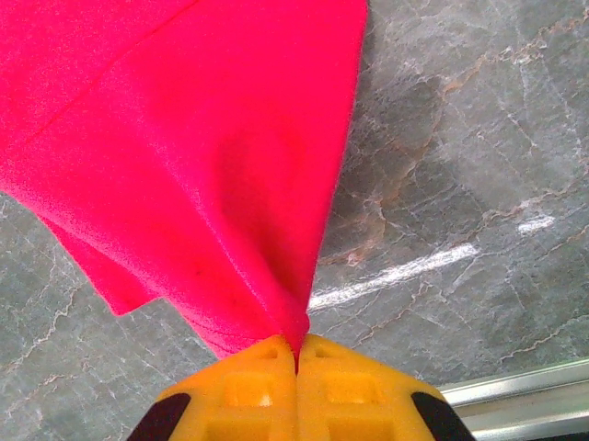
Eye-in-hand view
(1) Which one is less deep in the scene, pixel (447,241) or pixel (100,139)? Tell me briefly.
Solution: Should be pixel (447,241).
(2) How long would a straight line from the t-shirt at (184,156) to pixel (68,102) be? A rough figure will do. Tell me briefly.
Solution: Close to 7 cm.
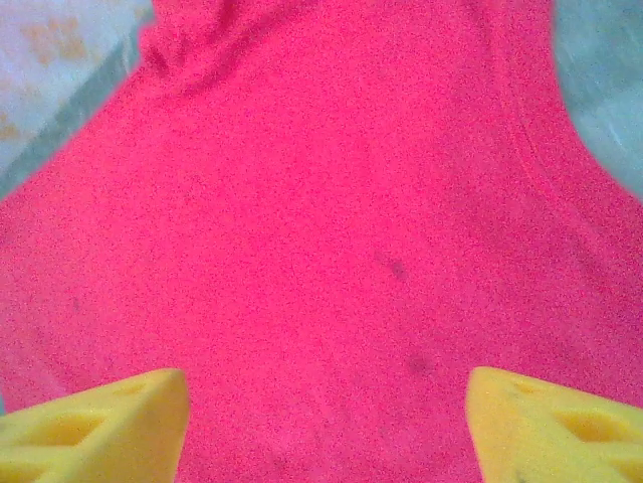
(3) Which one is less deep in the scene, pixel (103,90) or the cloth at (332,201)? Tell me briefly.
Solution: Should be the cloth at (332,201).
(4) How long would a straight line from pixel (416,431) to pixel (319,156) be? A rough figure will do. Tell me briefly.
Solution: Close to 19 cm.
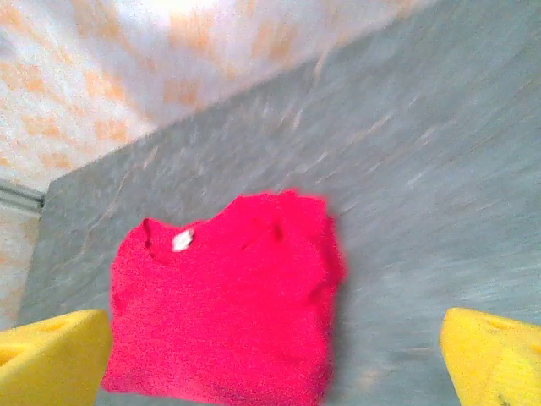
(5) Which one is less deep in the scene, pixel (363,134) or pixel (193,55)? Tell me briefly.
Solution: Should be pixel (363,134).
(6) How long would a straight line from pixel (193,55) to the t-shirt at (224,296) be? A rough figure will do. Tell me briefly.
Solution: Close to 28 cm.
